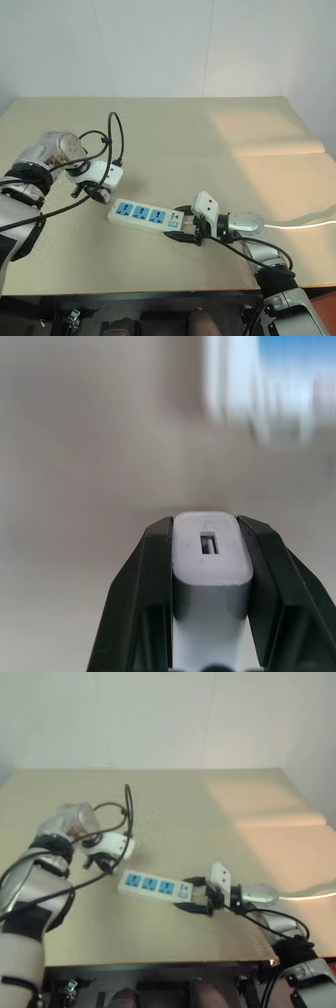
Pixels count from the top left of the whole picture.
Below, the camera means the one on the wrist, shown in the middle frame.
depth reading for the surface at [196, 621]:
7.6 cm
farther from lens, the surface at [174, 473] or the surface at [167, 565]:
the surface at [174, 473]
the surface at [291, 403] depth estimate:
8.5 cm
